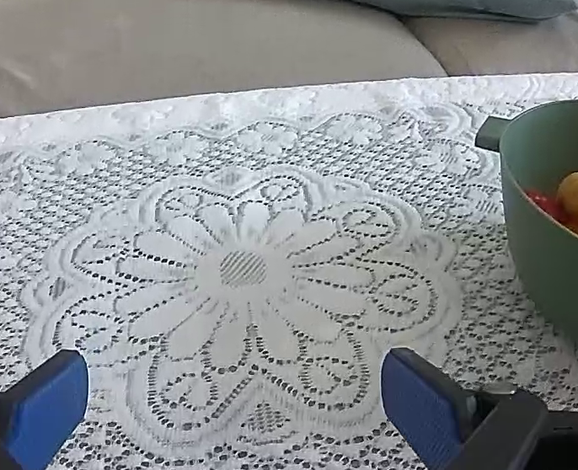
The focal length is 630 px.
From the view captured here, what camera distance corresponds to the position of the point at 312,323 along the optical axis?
34.0cm

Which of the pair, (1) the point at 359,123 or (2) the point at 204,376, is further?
(1) the point at 359,123

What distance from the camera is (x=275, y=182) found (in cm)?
46.3

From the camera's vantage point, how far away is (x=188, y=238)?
0.403m

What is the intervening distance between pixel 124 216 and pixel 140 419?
18.4cm

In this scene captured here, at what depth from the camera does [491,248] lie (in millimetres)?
392

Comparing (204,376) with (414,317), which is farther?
(414,317)

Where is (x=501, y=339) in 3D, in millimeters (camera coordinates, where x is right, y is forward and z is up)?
(116, 325, -57)

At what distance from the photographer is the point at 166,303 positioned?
354mm

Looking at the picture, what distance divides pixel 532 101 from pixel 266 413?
44.4 centimetres

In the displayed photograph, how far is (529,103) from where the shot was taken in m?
0.583

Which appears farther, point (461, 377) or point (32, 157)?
point (32, 157)

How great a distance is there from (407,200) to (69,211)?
24.3 cm

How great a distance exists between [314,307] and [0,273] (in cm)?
20.2

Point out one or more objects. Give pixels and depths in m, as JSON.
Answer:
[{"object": "desk", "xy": [247, 263], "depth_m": 0.383}]

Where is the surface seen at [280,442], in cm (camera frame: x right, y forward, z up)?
(-0.3, 27.4, -9.4)

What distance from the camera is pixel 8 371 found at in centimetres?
30.8

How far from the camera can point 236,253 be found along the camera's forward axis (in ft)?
1.283
